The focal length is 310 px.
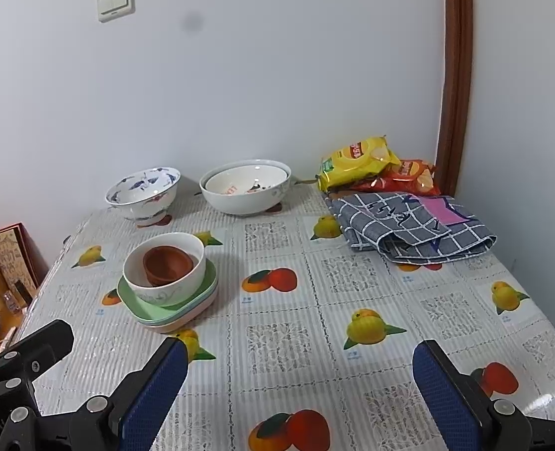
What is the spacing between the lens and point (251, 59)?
62.2 cm

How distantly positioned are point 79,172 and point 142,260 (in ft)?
1.628

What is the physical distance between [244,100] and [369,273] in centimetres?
47.6

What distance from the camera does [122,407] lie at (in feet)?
0.225

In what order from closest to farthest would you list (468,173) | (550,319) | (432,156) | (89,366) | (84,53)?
(89,366) < (550,319) < (84,53) < (468,173) < (432,156)

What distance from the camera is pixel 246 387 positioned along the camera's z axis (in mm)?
308

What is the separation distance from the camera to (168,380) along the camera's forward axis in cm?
9.4

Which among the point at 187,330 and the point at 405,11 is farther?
the point at 405,11

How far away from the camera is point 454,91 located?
2.096ft

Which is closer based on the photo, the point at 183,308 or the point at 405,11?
the point at 183,308

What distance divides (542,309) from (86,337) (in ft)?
2.747

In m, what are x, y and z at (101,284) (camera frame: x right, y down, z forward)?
(-0.320, 0.096, 0.480)

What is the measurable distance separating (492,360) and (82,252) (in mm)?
762

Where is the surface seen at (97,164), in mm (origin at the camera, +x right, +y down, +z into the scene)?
(-469, -168, 690)

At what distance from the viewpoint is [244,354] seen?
34.9cm

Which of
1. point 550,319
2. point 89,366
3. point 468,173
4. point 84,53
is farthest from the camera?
point 468,173

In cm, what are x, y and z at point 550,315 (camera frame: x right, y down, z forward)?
(54.3, 16.3, 41.0)

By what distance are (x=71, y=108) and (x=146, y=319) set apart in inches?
23.35

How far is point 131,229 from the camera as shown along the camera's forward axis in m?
0.630

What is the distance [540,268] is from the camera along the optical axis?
0.451 meters

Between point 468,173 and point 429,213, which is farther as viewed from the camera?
point 468,173

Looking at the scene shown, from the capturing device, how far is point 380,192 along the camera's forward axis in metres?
0.588

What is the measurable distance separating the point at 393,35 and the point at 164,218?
27.21 inches
